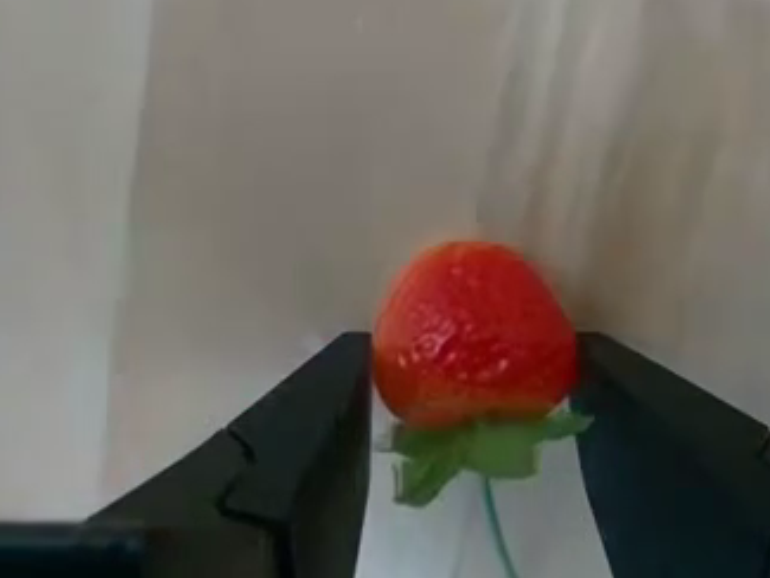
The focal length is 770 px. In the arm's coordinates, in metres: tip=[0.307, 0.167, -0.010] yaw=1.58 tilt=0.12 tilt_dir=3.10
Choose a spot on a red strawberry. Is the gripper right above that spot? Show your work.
Red strawberry: pixel (472, 332)
Where the gripper would land: (486, 373)
Offset right in the image ≈ -0.003 m
Offset up in the image ≈ 0.011 m
Image right, in the arm's axes = (cos(yaw), sin(yaw)) = (cos(1.58), sin(1.58)) = (-0.009, 1.000)
Image up, in the arm's axes = (-sin(yaw), cos(yaw)) = (-1.000, -0.009)
Move = offset right × image right + offset up × image up = -0.003 × (-0.009, 1.000) + 0.011 × (-1.000, -0.009) = (-0.011, -0.003) m
Goal = tip + move = (0.307, 0.167) + (-0.011, -0.003) = (0.296, 0.164) m
Distance to move = √((-0.011)² + (-0.003)²) = 0.011 m
Lined up (within 0.02 m)? 0.011 < 0.02, so yes
